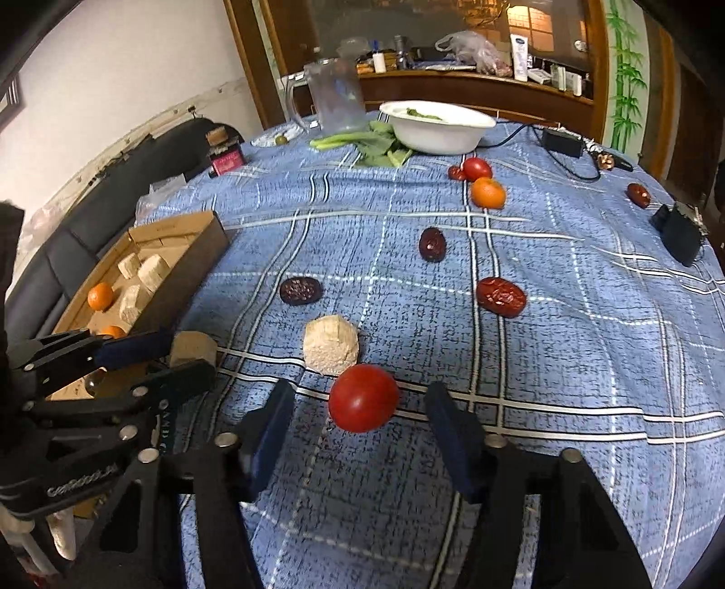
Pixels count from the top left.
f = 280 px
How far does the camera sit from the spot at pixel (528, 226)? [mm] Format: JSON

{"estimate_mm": 196}

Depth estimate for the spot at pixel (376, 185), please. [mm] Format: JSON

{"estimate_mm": 265}

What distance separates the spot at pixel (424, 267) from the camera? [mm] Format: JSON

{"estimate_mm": 188}

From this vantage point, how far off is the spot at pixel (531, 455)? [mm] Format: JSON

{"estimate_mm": 66}

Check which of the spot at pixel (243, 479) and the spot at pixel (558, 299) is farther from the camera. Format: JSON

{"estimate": "spot at pixel (558, 299)"}

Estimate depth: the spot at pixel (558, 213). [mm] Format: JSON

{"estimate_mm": 202}

